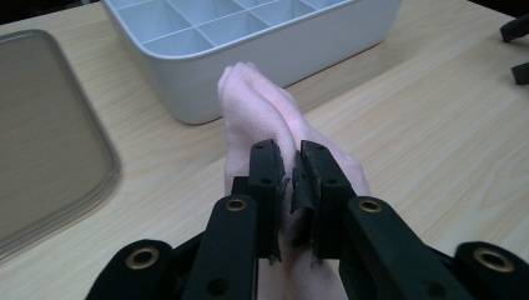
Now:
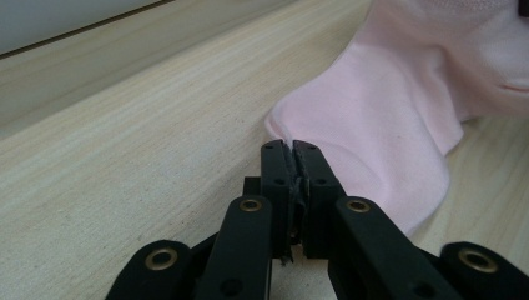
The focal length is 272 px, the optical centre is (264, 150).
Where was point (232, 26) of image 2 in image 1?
[349, 88]
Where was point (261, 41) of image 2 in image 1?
[366, 97]
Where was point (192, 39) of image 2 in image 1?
[328, 96]
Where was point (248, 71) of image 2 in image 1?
[360, 113]
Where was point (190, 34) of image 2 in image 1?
[326, 93]
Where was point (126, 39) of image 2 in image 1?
[295, 96]
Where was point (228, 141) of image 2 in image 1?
[354, 148]
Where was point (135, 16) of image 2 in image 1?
[297, 84]
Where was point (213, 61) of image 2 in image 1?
[341, 108]
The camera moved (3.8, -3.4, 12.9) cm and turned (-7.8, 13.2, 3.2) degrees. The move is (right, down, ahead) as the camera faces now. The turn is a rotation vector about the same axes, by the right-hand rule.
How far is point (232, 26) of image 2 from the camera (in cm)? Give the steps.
In image 1: (349, 88)
Lens distortion: small
Without the rotation = (349, 88) rotated by (7.8, -13.2, -3.2) degrees = (281, 48)
Disparity in x = 281 - 232 = 49 px
Pixels from centre = 281 - 264 = 17 px
Depth = (focal length * move right - pixels from centre * move ahead) / disparity = (272 * 3.8 - 17 * 12.9) / 49 = (1033.6 - 219.3) / 49 = 814.3 / 49 = 16.6 cm
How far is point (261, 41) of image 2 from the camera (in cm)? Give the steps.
In image 1: (366, 97)
Lens distortion: small
Without the rotation = (366, 97) rotated by (7.8, -13.2, -3.2) degrees = (297, 57)
Disparity in x = 297 - 261 = 36 px
Pixels from centre = 297 - 264 = 33 px
Depth = (focal length * move right - pixels from centre * move ahead) / disparity = (272 * 3.8 - 33 * 12.9) / 36 = (1033.6 - 425.7) / 36 = 607.9 / 36 = 16.9 cm
